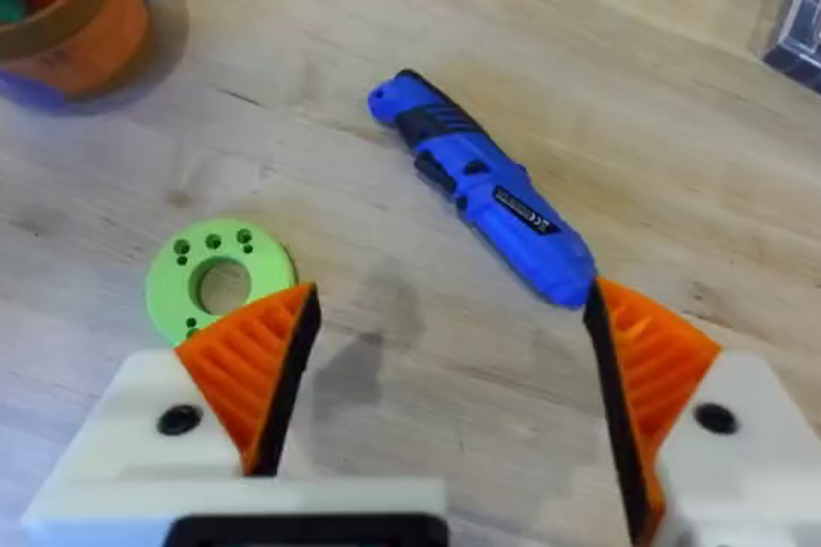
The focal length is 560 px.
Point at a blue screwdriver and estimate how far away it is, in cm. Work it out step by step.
Position in the image: (481, 192)
Edge pixels: (459, 216), (515, 162)
Span in pixels = √((515 − 459)² + (216 − 162)²) = 78 px
Actual span ≈ 5.2 cm
Depth = focal length × actual span / span in pixels = 560 × 5.2 / 78 = 37.3 cm
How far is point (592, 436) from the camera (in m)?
0.383
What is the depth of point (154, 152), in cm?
38.2
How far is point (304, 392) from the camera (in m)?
0.363
